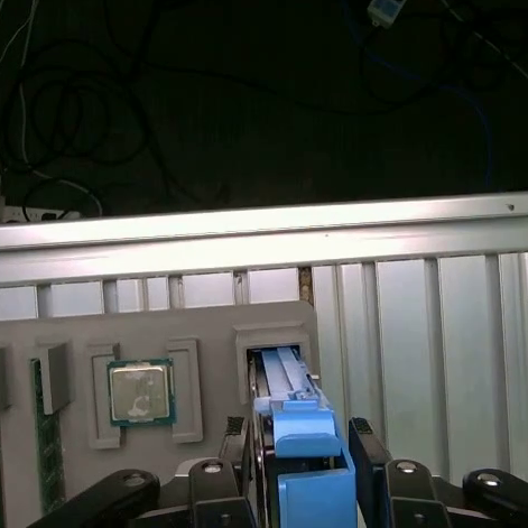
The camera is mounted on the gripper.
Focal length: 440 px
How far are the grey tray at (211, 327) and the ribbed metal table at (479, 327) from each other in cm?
16.8 cm

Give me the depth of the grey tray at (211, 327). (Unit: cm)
26.4 cm

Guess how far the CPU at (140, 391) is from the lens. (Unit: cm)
25.0 cm

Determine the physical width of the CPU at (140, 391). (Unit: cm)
3.6 cm

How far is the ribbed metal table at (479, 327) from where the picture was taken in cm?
28.0 cm

